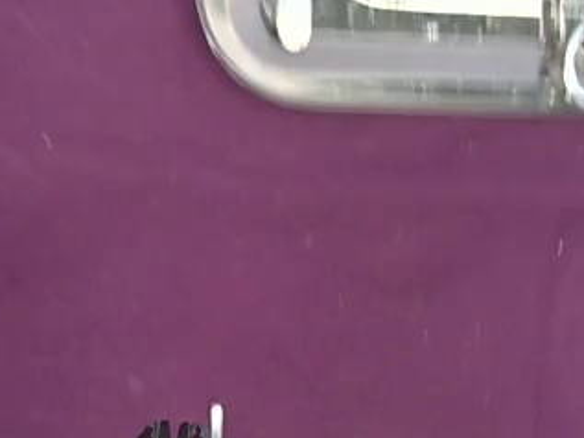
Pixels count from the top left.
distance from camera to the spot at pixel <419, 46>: 241 mm.
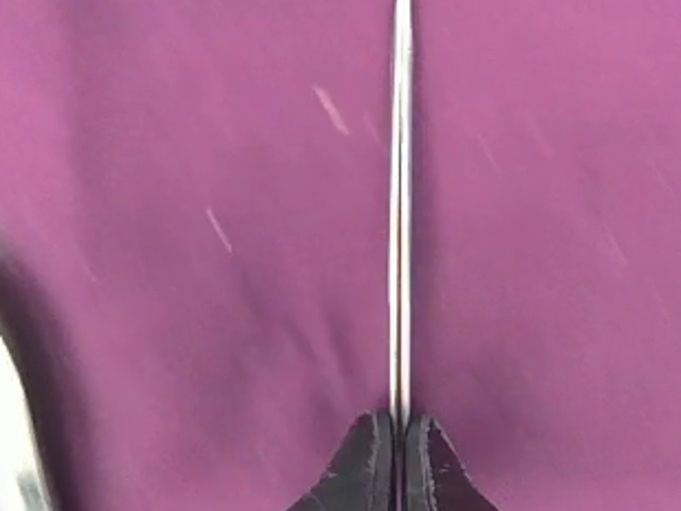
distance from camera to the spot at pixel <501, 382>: 145 mm.
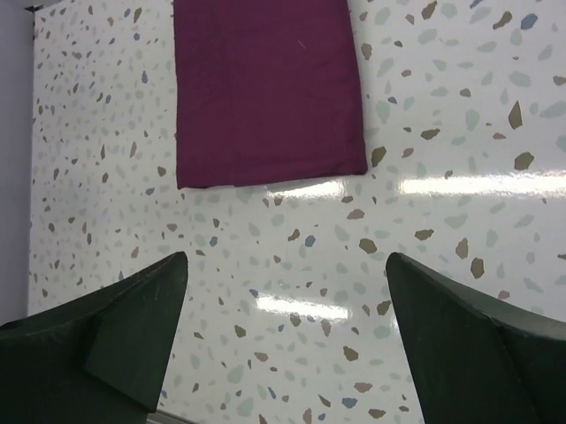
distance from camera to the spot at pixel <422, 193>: 369 mm.
